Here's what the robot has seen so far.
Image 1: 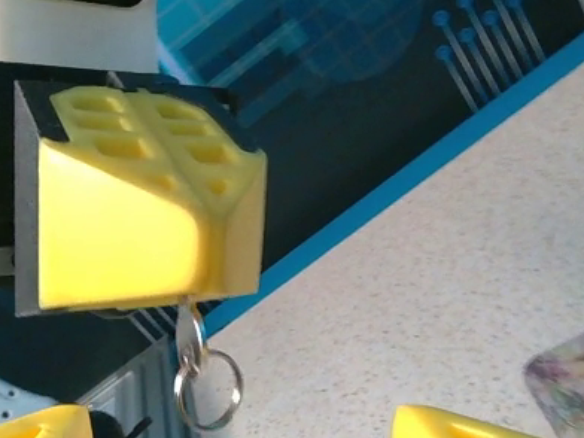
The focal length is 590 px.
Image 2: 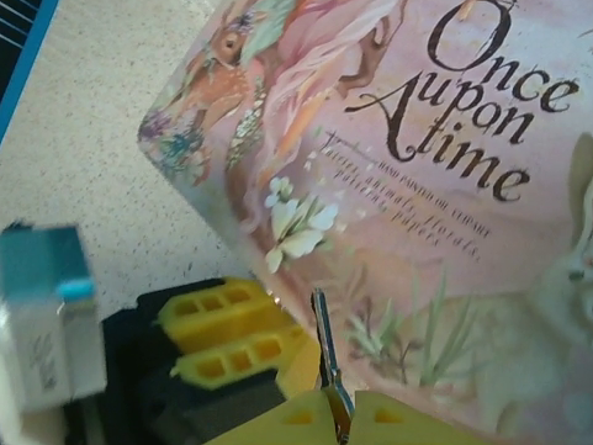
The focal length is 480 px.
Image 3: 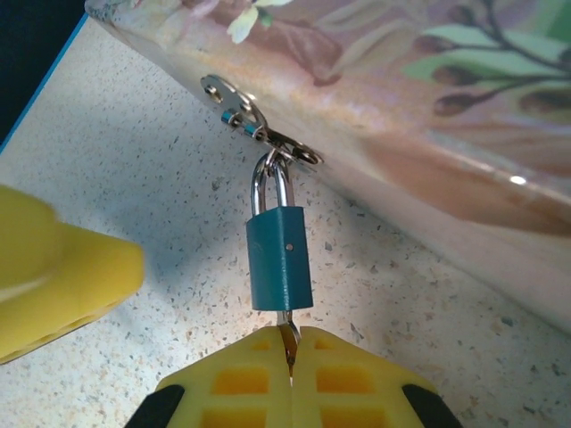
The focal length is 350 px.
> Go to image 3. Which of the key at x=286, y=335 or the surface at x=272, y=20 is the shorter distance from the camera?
surface at x=272, y=20
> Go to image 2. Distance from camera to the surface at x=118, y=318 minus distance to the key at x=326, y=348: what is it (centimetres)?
10.3
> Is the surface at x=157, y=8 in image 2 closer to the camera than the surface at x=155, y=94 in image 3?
No
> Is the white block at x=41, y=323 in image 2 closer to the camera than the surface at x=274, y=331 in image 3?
No
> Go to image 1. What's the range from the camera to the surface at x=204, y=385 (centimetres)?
65.7
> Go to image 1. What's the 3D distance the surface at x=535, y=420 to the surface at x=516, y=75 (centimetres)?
53.8
